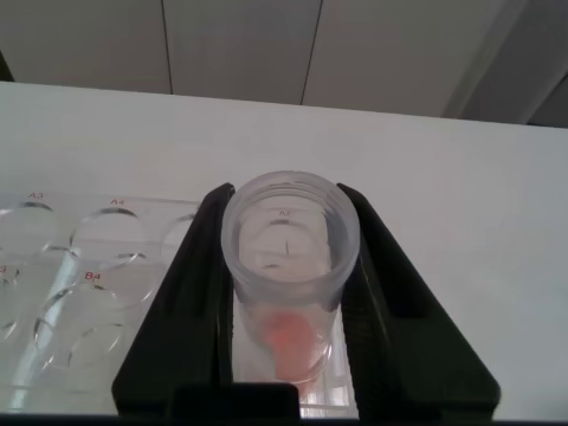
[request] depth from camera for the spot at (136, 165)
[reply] Around 25.6 centimeters
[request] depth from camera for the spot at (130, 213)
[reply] Around 22.9 centimeters
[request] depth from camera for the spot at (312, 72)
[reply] Around 106.0 centimeters
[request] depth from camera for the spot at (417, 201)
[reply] Around 26.7 centimeters
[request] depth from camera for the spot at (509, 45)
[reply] Around 74.4 centimeters
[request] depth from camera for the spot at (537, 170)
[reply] Around 30.1 centimeters
